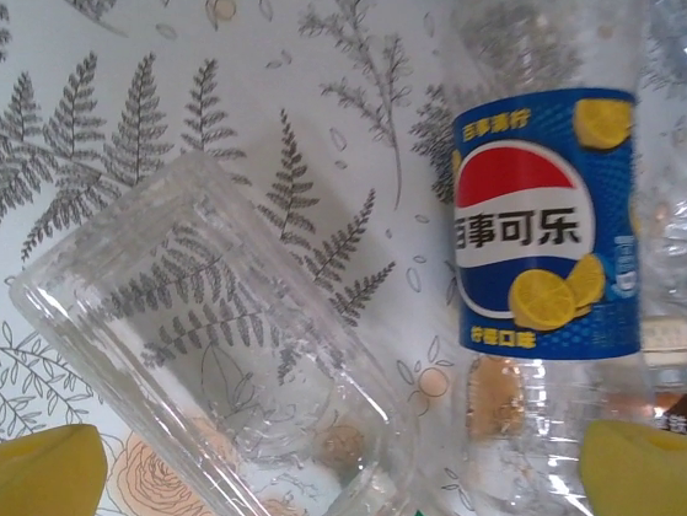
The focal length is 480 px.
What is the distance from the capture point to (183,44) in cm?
16.1

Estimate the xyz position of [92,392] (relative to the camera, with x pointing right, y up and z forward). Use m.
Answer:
(-0.082, -0.044, 0.152)

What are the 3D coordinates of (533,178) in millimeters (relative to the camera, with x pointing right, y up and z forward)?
(54, 22, 137)

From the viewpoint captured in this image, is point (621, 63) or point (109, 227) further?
point (621, 63)

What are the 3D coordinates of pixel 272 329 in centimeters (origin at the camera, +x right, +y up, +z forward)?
(-2.5, -2.6, 16.9)

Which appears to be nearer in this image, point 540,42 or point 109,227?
point 109,227

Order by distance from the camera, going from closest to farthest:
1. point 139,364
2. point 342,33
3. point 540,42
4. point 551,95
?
point 551,95 → point 139,364 → point 342,33 → point 540,42

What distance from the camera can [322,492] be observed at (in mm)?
174

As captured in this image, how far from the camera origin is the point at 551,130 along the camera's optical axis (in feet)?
0.45

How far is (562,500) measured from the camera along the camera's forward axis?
0.481 ft

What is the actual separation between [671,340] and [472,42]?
13.8 centimetres

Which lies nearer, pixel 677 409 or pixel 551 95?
pixel 551 95

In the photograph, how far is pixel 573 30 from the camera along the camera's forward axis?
0.21m

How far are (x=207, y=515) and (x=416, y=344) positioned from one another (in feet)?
0.32

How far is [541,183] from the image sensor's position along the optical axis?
0.448 ft

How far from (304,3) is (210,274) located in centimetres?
10.3

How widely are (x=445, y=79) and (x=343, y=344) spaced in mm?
110

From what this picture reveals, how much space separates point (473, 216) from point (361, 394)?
0.08 meters

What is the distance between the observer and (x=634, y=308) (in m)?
0.14

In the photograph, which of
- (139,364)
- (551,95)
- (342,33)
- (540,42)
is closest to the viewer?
(551,95)

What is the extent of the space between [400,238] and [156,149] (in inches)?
3.62

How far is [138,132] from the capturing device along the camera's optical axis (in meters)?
0.16

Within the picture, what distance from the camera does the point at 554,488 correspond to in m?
0.15
